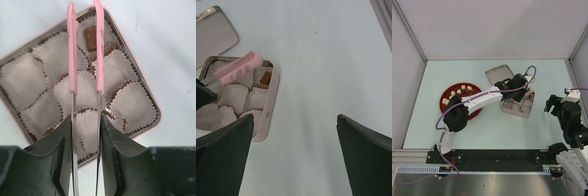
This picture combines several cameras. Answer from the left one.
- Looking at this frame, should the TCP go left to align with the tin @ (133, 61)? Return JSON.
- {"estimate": false}
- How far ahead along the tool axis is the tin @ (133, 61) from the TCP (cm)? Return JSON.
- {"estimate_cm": 9.7}
